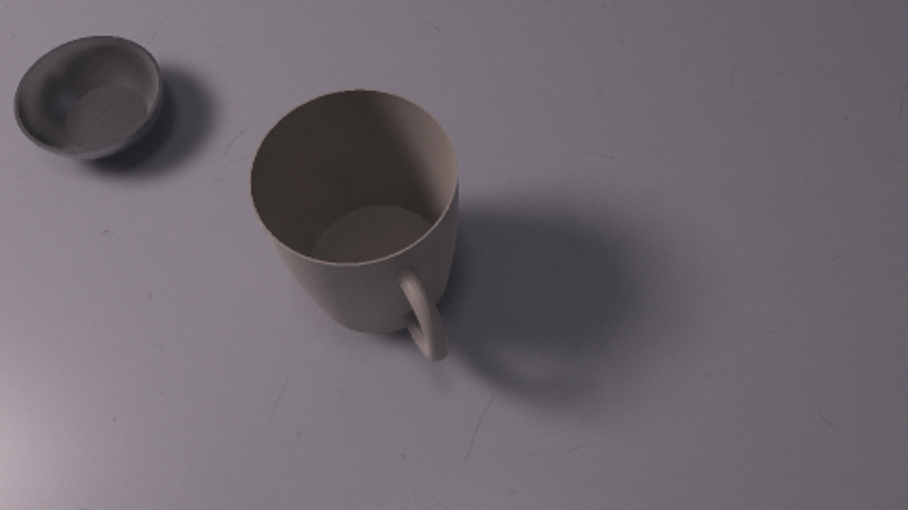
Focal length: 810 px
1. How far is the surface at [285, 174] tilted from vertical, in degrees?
3 degrees
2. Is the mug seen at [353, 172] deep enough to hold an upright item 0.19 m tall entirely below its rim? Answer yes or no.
no
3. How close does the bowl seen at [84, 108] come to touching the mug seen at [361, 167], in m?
0.11 m
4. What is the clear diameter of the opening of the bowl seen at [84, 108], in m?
0.08 m
